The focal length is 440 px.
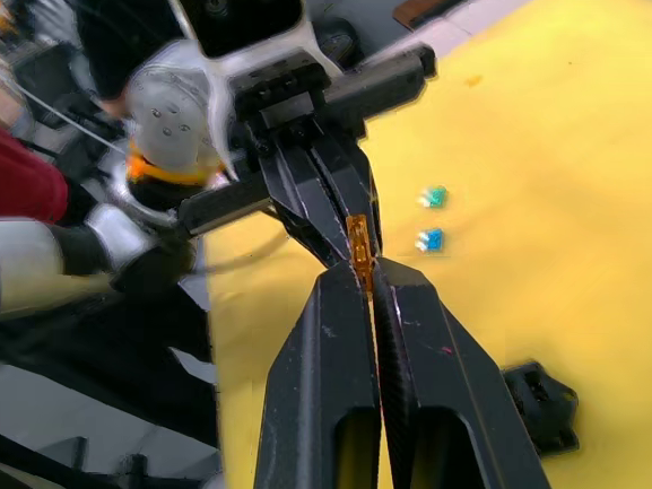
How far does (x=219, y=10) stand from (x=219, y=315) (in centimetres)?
32.3

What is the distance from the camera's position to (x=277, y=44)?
0.164 m

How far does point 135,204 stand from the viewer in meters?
0.311

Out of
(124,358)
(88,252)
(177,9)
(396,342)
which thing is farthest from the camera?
(124,358)

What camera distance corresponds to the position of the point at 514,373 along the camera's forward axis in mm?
241

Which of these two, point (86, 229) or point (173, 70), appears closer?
point (173, 70)

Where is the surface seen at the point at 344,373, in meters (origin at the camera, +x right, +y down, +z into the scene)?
(0.002, 0.018, 0.061)

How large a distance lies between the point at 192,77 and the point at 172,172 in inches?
2.67

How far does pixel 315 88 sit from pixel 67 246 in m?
0.245

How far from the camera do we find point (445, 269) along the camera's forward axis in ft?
1.096

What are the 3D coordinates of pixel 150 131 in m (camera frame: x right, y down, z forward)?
(-0.104, -0.067, 0.257)

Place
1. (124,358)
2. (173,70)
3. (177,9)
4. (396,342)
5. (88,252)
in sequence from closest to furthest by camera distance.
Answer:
(396,342) → (177,9) → (173,70) → (88,252) → (124,358)

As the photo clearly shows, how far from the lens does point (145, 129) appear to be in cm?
25.7

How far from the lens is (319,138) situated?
0.161 meters

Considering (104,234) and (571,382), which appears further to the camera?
(104,234)

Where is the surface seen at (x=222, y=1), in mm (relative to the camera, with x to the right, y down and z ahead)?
(-36, -83, 146)

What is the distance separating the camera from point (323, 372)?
0.061m

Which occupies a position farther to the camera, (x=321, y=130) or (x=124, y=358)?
(x=124, y=358)

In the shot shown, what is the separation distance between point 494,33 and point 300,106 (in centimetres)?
42.9

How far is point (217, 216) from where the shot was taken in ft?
0.542

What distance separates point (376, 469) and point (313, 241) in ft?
0.286

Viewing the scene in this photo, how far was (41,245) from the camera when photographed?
11.80 inches

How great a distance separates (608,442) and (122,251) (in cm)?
32.5
